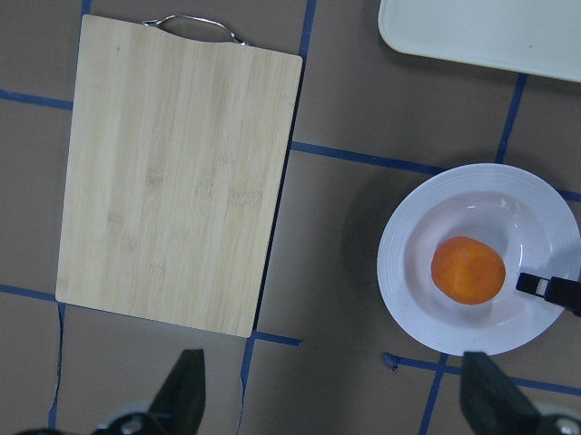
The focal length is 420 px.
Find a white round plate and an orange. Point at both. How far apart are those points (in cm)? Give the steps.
White round plate: at (501, 206), depth ≈ 47.2 cm
Orange: at (468, 272), depth ≈ 44.8 cm
Difference in the image plane ≈ 8.5 cm
Depth difference = 47.2 − 44.8 = 2.4 cm
Total distance = √(difference in the image plane² + depth difference²) = √(8.5² + 2.4²) = 8.8 cm
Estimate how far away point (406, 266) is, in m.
0.48
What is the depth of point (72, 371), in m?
0.54
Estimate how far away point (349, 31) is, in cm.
45.7
